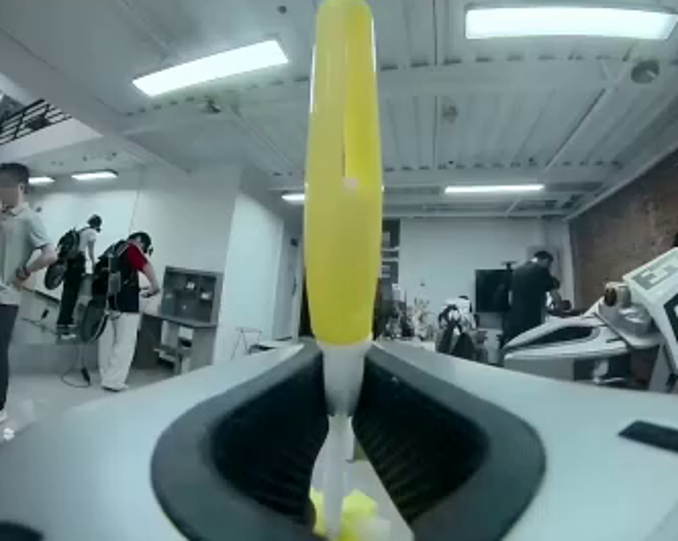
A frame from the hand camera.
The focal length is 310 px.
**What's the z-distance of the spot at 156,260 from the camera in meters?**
~3.90 meters.

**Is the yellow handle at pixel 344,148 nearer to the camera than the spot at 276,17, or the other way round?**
The yellow handle at pixel 344,148.

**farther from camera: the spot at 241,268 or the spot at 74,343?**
The spot at 241,268.

